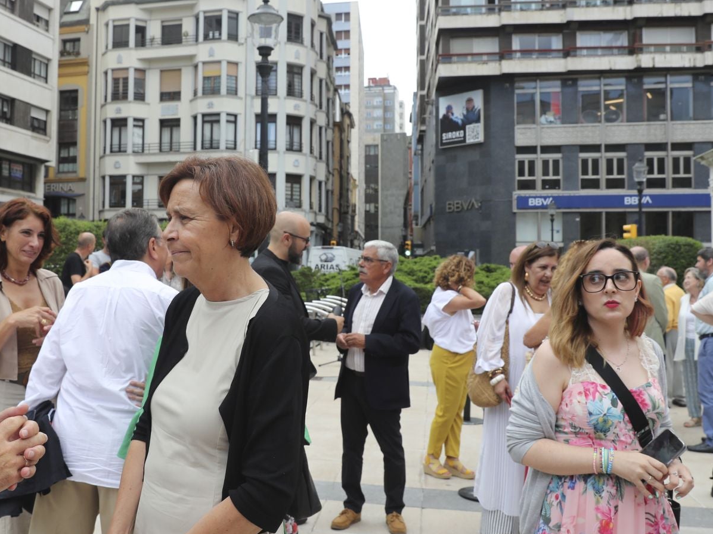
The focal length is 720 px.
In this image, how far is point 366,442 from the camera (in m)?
8.54

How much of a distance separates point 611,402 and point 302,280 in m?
18.4

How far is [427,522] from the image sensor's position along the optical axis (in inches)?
223

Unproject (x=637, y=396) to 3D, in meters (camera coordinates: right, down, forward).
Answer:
(1.08, 0.50, 2.91)

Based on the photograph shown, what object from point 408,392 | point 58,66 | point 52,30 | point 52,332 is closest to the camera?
point 52,332

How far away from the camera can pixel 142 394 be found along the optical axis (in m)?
3.05

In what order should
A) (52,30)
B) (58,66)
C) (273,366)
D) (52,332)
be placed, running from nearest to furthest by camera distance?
(273,366)
(52,332)
(52,30)
(58,66)

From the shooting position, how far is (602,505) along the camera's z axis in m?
2.83

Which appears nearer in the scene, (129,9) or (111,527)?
(111,527)

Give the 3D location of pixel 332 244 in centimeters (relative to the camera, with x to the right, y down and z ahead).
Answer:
(-147, -130, 4202)

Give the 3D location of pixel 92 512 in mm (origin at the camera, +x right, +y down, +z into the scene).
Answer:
(-1203, 1118, 3175)

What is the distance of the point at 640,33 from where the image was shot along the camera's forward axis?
42622 mm

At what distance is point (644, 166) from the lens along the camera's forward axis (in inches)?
956

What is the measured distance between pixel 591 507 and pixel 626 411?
390mm

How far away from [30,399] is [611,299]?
8.30ft

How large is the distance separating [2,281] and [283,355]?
2.42m

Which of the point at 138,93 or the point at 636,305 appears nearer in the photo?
the point at 636,305

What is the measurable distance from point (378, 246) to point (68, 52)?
159 ft

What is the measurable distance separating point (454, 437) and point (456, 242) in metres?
37.9

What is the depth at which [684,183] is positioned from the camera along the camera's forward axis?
139ft

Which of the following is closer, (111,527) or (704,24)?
(111,527)

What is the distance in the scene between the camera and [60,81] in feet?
151

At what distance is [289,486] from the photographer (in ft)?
6.67
